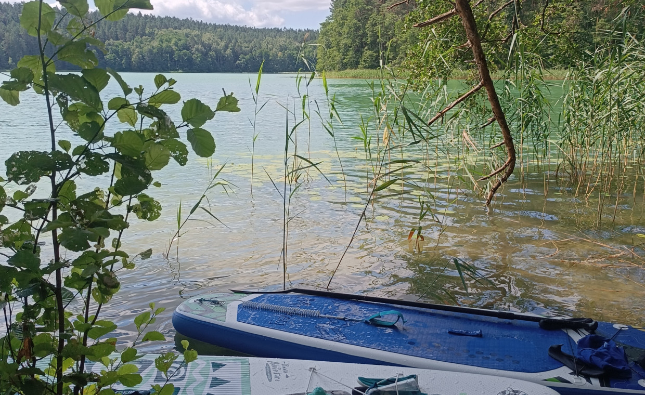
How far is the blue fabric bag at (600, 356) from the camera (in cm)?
234.8
